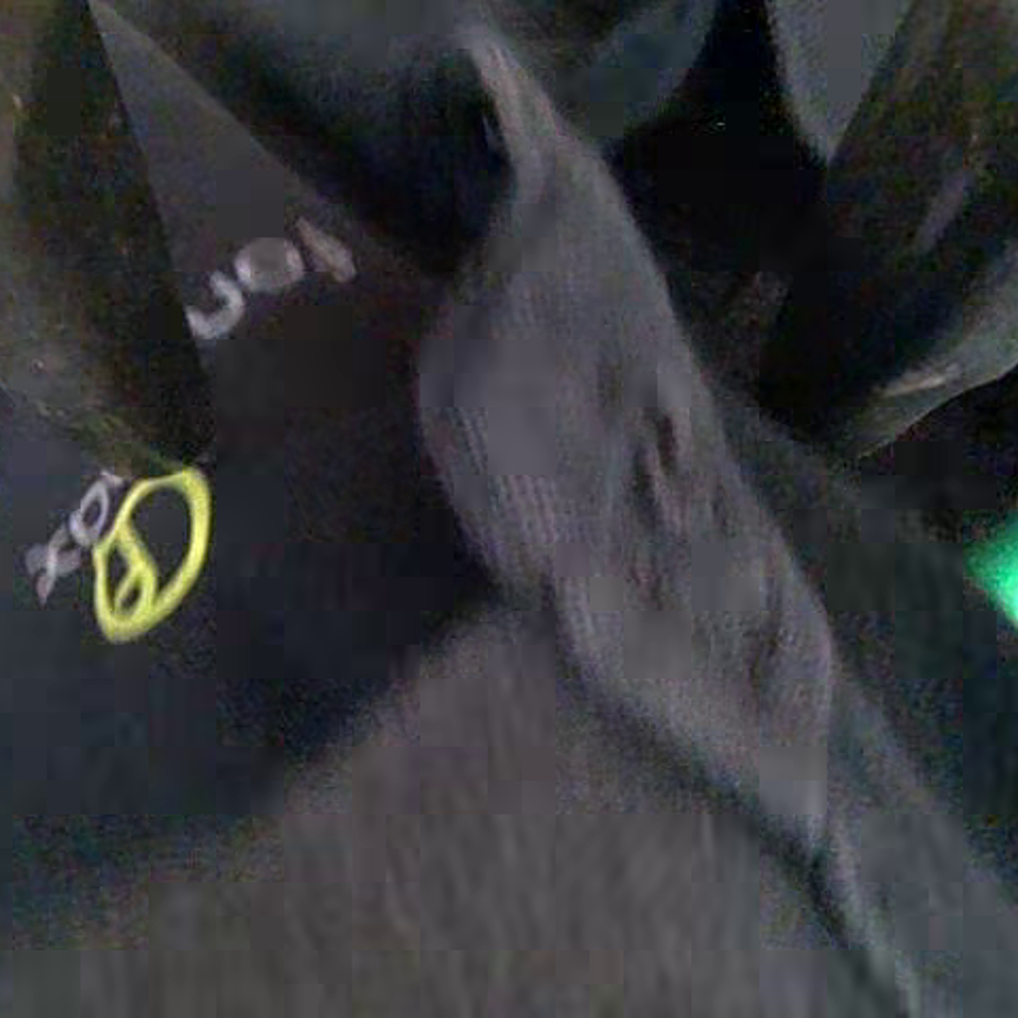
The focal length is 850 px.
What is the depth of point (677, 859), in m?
0.062
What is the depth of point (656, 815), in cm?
6.3
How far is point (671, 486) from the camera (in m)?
0.068
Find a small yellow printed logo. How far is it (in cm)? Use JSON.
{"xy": [130, 609], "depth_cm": 10.4}
